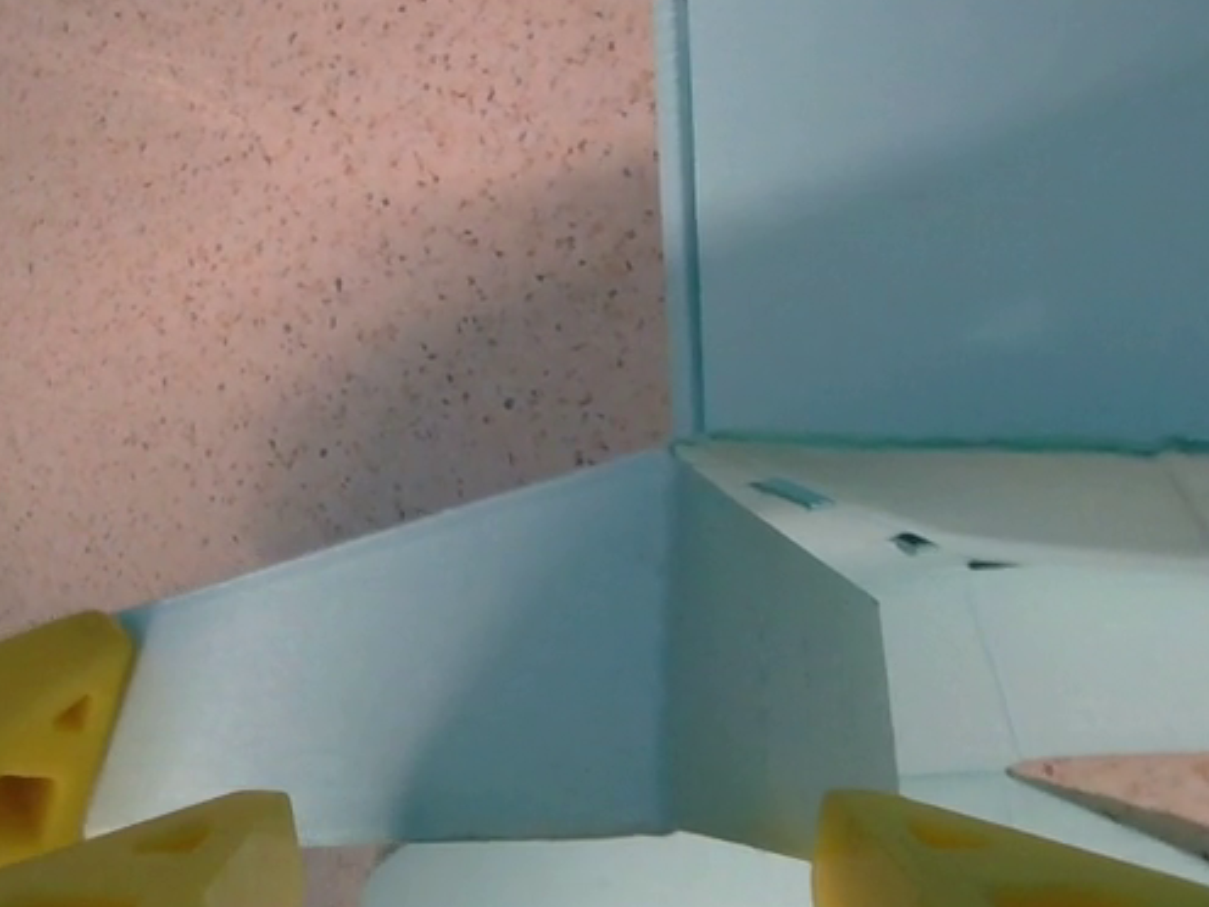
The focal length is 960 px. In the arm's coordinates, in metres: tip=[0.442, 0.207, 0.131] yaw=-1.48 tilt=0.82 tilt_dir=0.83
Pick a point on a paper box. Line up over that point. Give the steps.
Paper box: at (488, 671)
Where the gripper would land: (554, 837)
Gap right in the picture ≈ -0.010 m
Gap up in the picture ≈ 0.015 m
Picture right, in the arm's axes = (cos(yaw), sin(yaw)) = (cos(-1.48), sin(-1.48)) = (0.091, -0.996)
Picture up, in the arm's axes = (-sin(yaw), cos(yaw)) = (0.996, 0.091)
Move = gap right × picture right + gap up × picture up = -0.010 × (0.091, -0.996) + 0.015 × (0.996, 0.091) = (0.014, 0.011) m
Target = tip + move = (0.442, 0.207) + (0.014, 0.011) = (0.456, 0.218) m
Distance to move = √(0.014² + 0.011²) = 0.018 m
Lined up before moving (within 0.02 m)? 0.018 < 0.02, so yes
